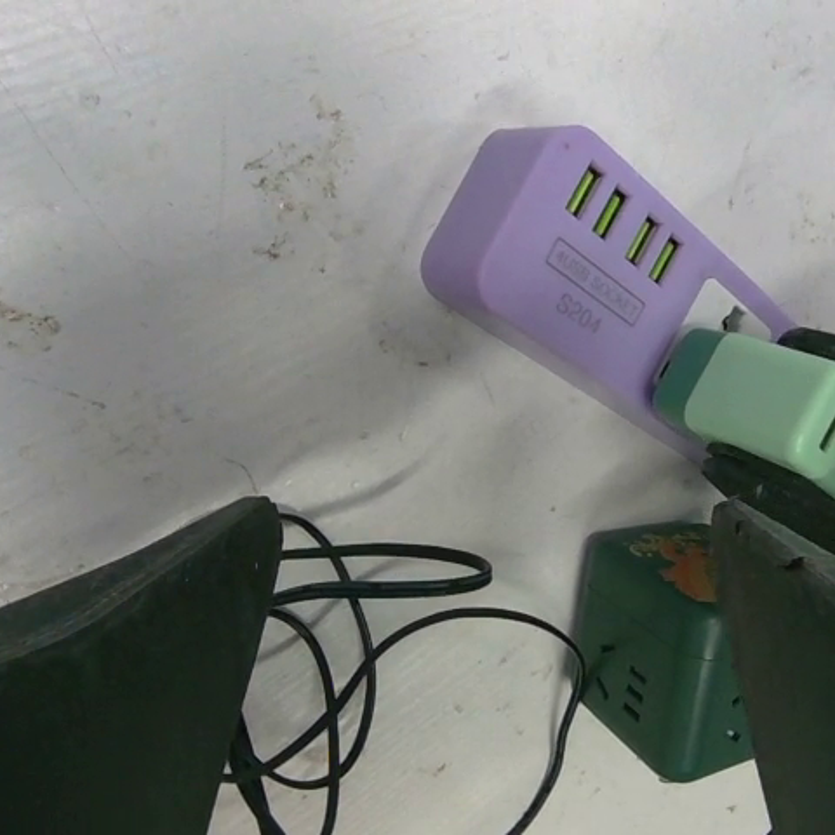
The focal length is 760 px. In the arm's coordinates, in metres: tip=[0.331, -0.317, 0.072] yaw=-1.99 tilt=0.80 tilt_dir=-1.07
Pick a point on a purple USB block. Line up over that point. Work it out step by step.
Purple USB block: at (569, 261)
Going straight down, the gripper lands at: (378, 436)
Offset right in the image: about 0.037 m
Offset up in the image: about 0.046 m
Image right, in the arm's axes = (cos(yaw), sin(yaw)) = (cos(-1.99), sin(-1.99)) = (-0.407, -0.913)
Image up, in the arm's axes = (-sin(yaw), cos(yaw)) = (0.913, -0.407)
Move = offset right * image right + offset up * image up = 0.037 * (-0.407, -0.913) + 0.046 * (0.913, -0.407) = (0.027, -0.053) m
Goal = tip + move = (0.331, -0.317) + (0.027, -0.053) = (0.358, -0.370) m
Distance to move = sqrt(0.027^2 + (-0.053)^2) = 0.059 m
Lined up before the move (within 0.02 m)? 0.059 >= 0.02, so no
